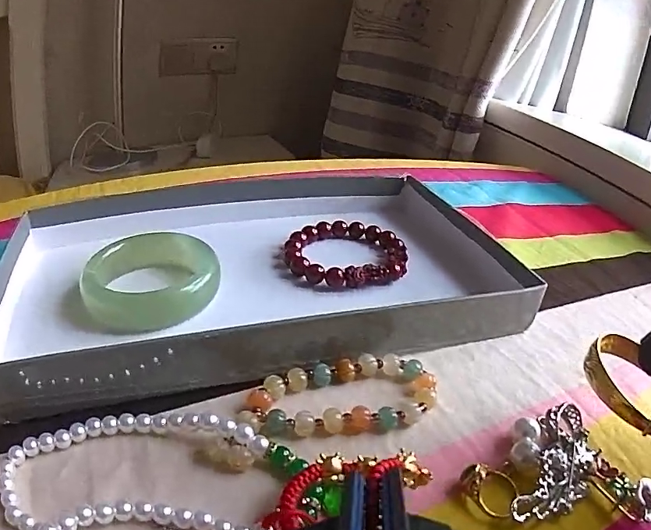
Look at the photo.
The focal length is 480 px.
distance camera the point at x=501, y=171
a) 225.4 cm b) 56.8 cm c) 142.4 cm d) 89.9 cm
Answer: b
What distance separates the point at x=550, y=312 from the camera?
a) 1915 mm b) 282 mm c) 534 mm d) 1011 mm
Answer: b
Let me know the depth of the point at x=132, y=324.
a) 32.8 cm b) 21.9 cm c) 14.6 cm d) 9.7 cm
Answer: b
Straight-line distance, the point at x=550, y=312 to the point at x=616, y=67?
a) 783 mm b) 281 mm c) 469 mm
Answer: a
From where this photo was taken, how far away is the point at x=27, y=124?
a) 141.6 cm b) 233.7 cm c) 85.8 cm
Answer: c
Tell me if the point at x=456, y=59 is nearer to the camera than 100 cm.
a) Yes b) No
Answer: a
